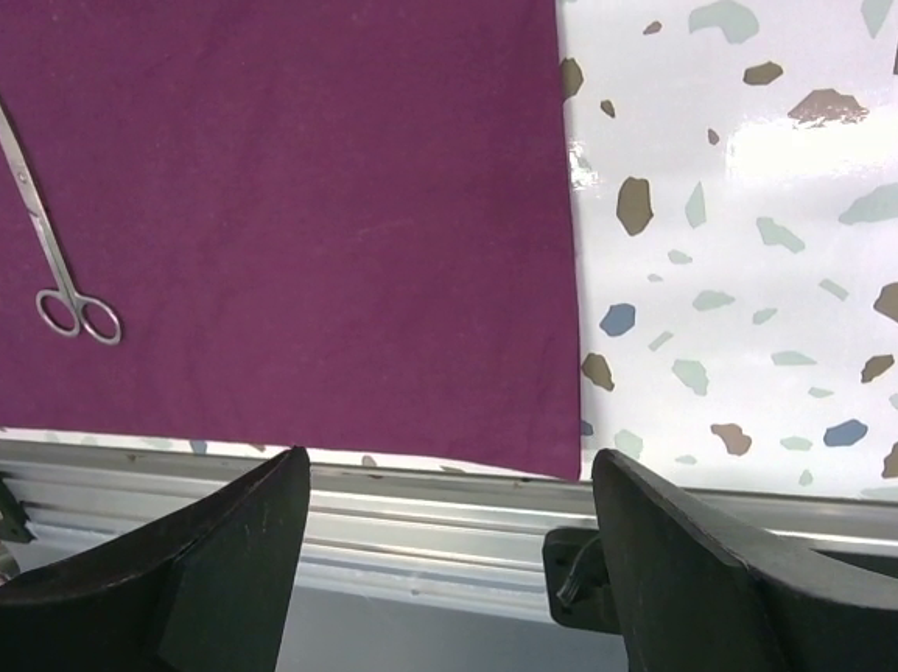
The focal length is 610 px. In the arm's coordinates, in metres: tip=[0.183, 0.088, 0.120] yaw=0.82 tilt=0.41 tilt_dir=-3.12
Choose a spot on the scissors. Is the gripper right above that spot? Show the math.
Scissors: at (39, 218)
Where the gripper would land: (536, 279)
Offset right in the image: about -0.240 m
Offset up in the image: about 0.003 m
Image right, in the arm's axes = (cos(yaw), sin(yaw)) = (cos(0.82), sin(0.82)) = (0.682, 0.731)
Image up, in the arm's axes = (-sin(yaw), cos(yaw)) = (-0.731, 0.682)
Move = offset right * image right + offset up * image up = -0.240 * (0.682, 0.731) + 0.003 * (-0.731, 0.682) = (-0.166, -0.173) m
Target = tip + move = (0.183, 0.088) + (-0.166, -0.173) = (0.017, -0.085) m
Distance to move = sqrt((-0.166)^2 + (-0.173)^2) = 0.240 m
Lined up (within 0.02 m)? 0.240 >= 0.02, so no
